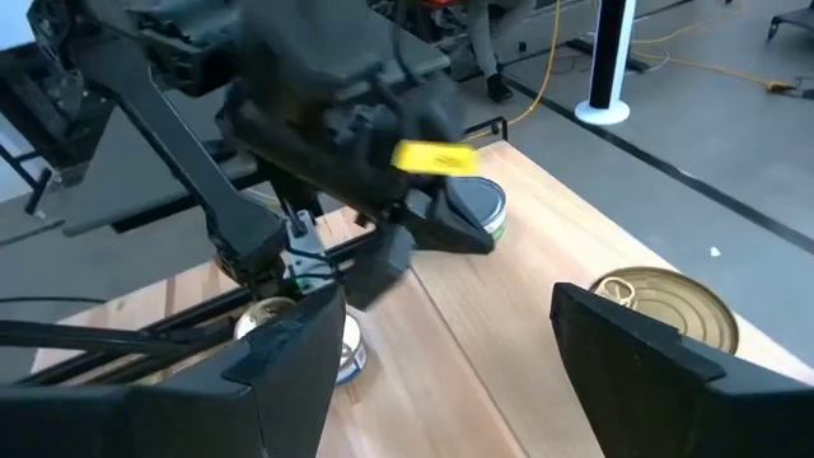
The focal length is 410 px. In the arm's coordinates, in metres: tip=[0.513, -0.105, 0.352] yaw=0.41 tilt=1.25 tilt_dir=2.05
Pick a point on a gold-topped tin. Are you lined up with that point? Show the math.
Gold-topped tin: at (668, 312)
Where the gripper would land if lowered straight down: below the image
Error right in the image ~ 0.125 m
Error up in the image ~ 0.096 m
Image right, in the arm's axes = (cos(yaw), sin(yaw)) = (cos(0.41), sin(0.41)) = (0.917, 0.399)
Image up, in the arm's axes = (-sin(yaw), cos(yaw)) = (-0.399, 0.917)
Move = error right * image right + error up * image up = 0.125 * (0.917, 0.399) + 0.096 * (-0.399, 0.917) = (0.076, 0.138) m
Target = tip + move = (0.513, -0.105) + (0.076, 0.138) = (0.589, 0.033) m
Distance to move = sqrt(0.076**2 + 0.138**2) = 0.158 m
Lined up (within 0.02 m)? 0.158 >= 0.02, so no
